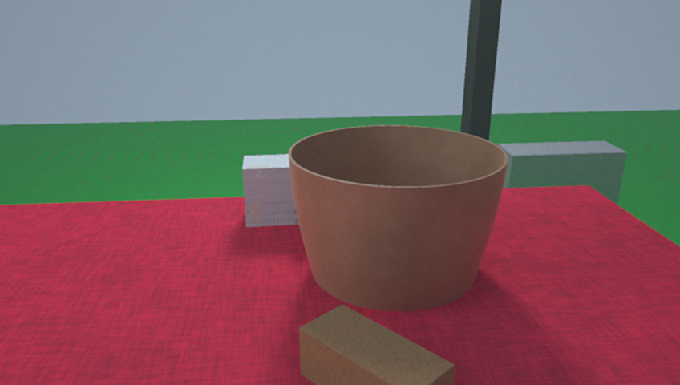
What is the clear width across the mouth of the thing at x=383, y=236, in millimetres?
250
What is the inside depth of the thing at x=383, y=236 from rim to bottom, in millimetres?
153
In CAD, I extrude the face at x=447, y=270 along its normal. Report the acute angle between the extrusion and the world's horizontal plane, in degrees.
11
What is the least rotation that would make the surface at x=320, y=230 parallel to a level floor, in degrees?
82
